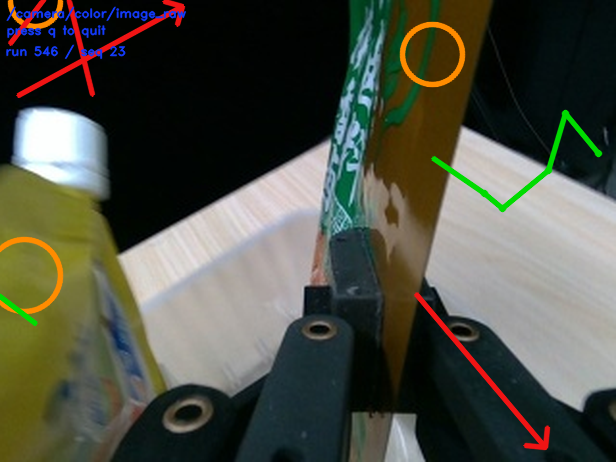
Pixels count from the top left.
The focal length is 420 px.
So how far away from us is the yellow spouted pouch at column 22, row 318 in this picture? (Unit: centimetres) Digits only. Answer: 8.1
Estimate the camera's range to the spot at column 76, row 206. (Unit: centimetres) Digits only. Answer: 10.7
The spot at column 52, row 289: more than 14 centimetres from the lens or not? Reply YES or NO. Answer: NO
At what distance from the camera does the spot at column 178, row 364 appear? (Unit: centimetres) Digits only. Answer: 23.2
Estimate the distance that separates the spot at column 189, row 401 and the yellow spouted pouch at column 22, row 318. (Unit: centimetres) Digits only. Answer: 4.4
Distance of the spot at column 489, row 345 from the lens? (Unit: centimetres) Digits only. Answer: 6.6
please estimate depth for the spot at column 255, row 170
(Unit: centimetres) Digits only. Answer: 102.2
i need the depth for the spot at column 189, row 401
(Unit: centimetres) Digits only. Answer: 5.9
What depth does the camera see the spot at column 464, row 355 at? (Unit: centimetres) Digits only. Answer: 6.4
